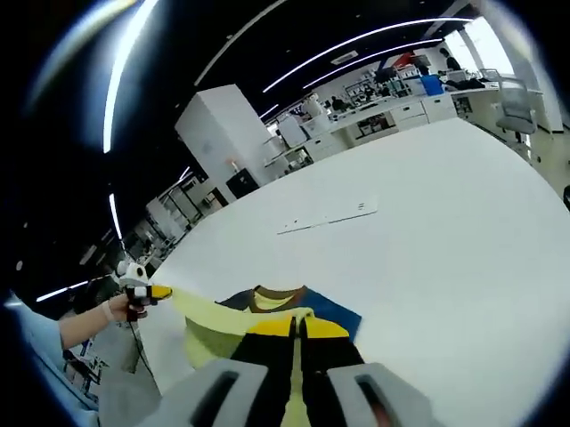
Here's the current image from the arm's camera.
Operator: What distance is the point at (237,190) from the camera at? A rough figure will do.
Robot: 2.8 m
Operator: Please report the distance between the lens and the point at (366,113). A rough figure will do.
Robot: 2.0 m
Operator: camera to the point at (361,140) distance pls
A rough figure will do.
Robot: 3.9 m
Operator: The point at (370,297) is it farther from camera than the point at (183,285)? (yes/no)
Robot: no
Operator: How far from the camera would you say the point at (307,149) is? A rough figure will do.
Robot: 2.2 m
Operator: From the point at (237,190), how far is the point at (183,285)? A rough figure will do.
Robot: 2.4 m
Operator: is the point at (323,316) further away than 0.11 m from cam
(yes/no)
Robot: yes
